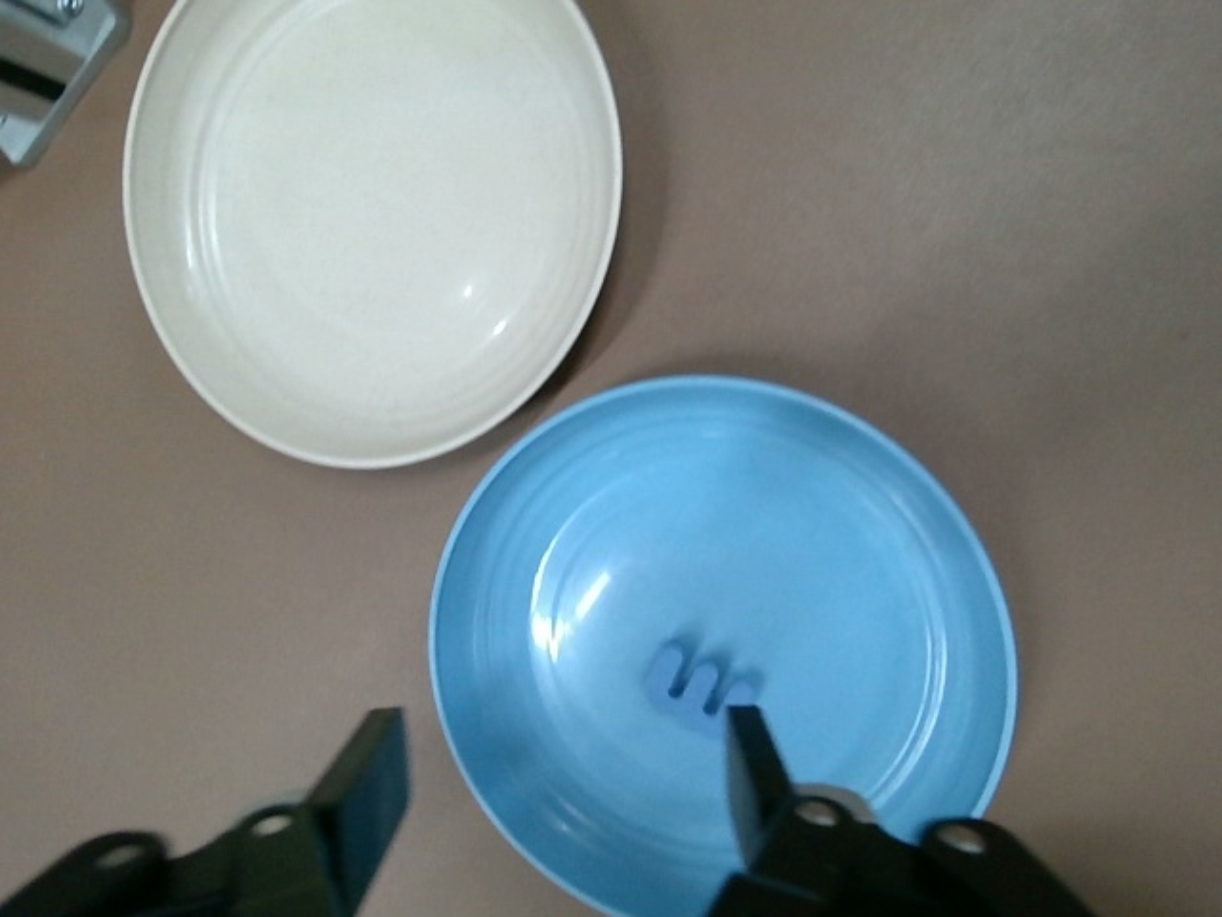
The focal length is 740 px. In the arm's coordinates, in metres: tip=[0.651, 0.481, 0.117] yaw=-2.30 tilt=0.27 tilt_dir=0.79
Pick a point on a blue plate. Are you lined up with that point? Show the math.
Blue plate: pixel (694, 545)
Where the gripper would land: (667, 590)
Error right in the picture ≈ 0.010 m
Error up in the picture ≈ 0.017 m
Picture right, in the arm's axes = (cos(yaw), sin(yaw)) = (cos(-2.30), sin(-2.30)) = (-0.666, -0.746)
Picture up, in the arm's axes = (-sin(yaw), cos(yaw)) = (0.746, -0.666)
Move = error right · picture right + error up · picture up = 0.010 · (-0.666, -0.746) + 0.017 · (0.746, -0.666) = (0.006, -0.019) m
Goal = tip + move = (0.651, 0.481) + (0.006, -0.019) = (0.657, 0.462) m
Length of the move = √(0.006² + (-0.019)²) = 0.01992 m
Lined up (within 0.02 m)? 0.01992 < 0.02, so yes
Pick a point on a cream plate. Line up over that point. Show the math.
Cream plate: pixel (371, 186)
Where the gripper would land: (667, 590)
Error right in the picture ≈ -0.117 m
Error up in the picture ≈ 0.155 m
Picture right, in the arm's axes = (cos(yaw), sin(yaw)) = (cos(-2.30), sin(-2.30)) = (-0.666, -0.746)
Picture up, in the arm's axes = (-sin(yaw), cos(yaw)) = (0.746, -0.666)
Move = error right · picture right + error up · picture up = -0.117 · (-0.666, -0.746) + 0.155 · (0.746, -0.666) = (0.194, -0.016) m
Goal = tip + move = (0.651, 0.481) + (0.194, -0.016) = (0.845, 0.465) m
Length of the move = √(0.194² + (-0.016)²) = 0.195 m
Lined up already (within 0.02 m)? 0.195 ≥ 0.02, so no
